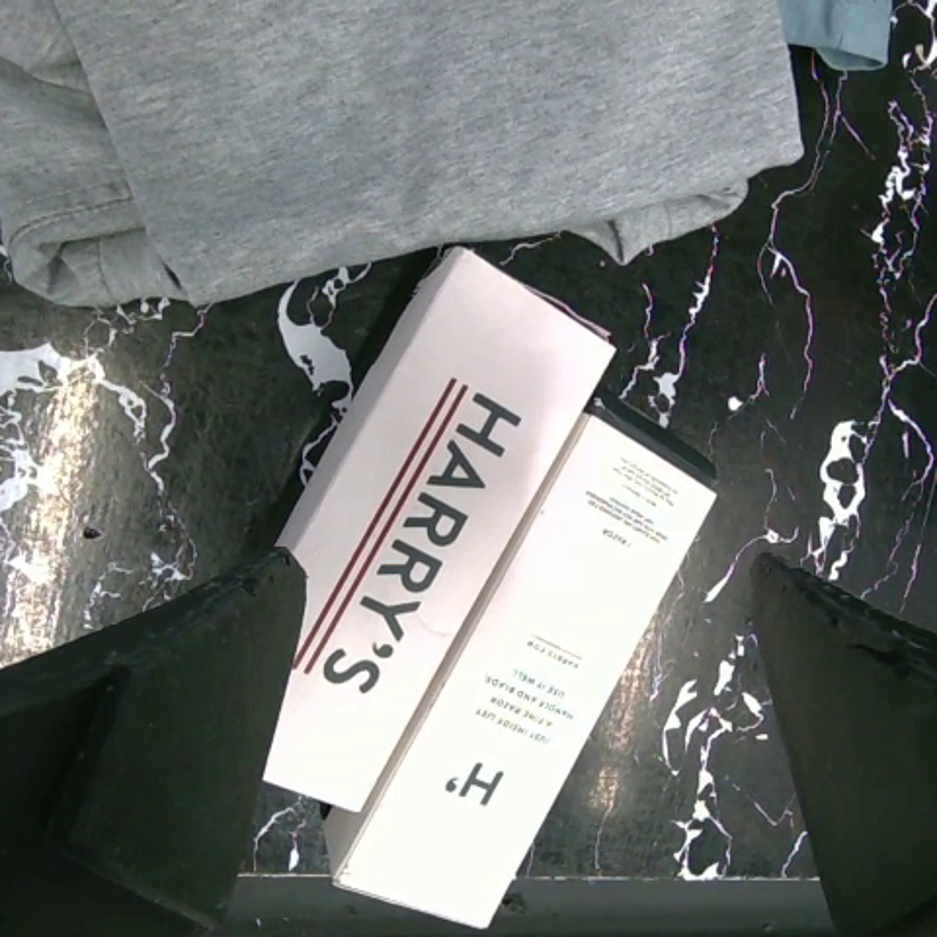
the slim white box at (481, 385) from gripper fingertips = 0.090 m
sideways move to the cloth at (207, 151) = 0.088 m to the left
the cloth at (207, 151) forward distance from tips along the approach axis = 0.114 m
